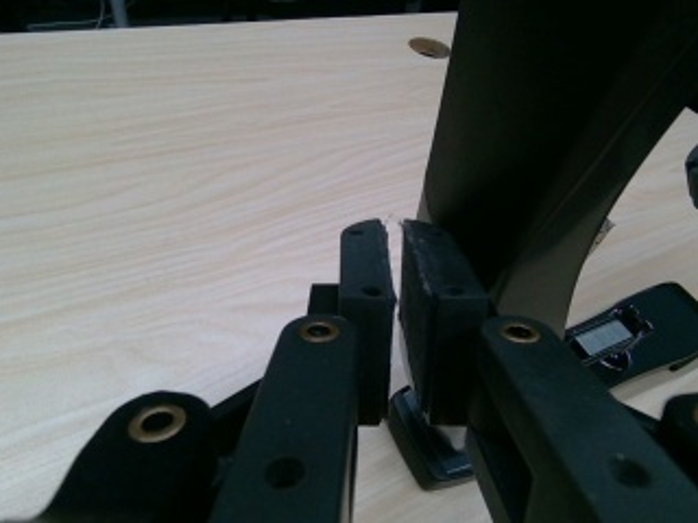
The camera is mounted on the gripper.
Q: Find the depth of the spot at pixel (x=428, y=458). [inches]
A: The camera is 8.5 in from the spot at pixel (x=428, y=458).
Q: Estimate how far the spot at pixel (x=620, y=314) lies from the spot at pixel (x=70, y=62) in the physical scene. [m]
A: The distance is about 0.450 m.
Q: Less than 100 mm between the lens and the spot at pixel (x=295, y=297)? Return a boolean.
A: False
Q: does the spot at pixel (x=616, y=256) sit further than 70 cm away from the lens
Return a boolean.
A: False
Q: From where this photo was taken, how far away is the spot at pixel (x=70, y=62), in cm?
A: Its depth is about 39.8 cm.
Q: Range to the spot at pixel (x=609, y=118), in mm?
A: I'd estimate 75 mm.
